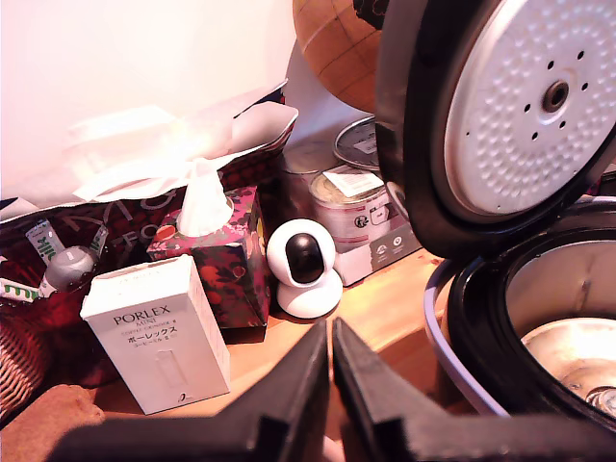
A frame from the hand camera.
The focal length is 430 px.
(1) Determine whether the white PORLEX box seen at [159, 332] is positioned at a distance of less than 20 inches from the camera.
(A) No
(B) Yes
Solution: B
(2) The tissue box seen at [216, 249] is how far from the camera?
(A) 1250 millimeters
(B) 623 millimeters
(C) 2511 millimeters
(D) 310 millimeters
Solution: D
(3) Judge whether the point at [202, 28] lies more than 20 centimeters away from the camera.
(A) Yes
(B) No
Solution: A
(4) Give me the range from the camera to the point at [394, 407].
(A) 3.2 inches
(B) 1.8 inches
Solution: A
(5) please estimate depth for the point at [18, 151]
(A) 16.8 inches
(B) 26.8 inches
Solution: A
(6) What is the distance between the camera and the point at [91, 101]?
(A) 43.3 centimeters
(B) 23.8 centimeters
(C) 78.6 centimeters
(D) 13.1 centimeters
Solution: A
